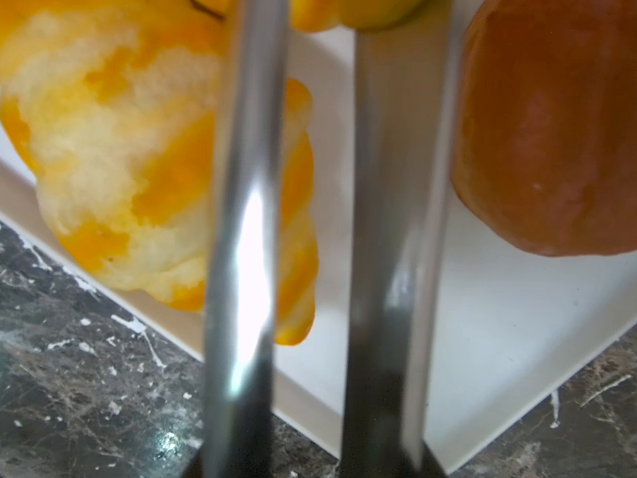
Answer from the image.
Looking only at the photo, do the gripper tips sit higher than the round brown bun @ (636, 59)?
No
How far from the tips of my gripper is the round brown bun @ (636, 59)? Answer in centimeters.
Approximately 12 cm
